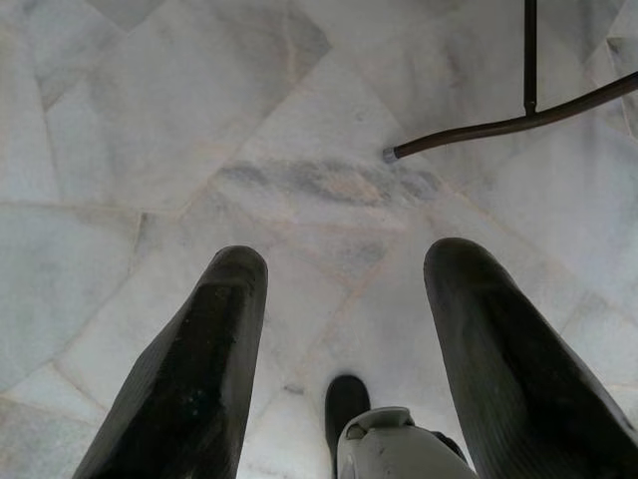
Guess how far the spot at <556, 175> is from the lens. Approx. 0.706 meters.
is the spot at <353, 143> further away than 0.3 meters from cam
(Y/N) Y.
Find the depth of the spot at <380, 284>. Approx. 0.661 meters.
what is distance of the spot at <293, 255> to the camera Approx. 0.669 meters.
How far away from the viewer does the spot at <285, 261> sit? Approx. 0.667 meters.
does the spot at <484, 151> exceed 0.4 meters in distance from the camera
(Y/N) Y.
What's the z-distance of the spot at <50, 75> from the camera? Approx. 0.745 meters.
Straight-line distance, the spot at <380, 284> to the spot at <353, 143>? Approx. 0.251 meters.
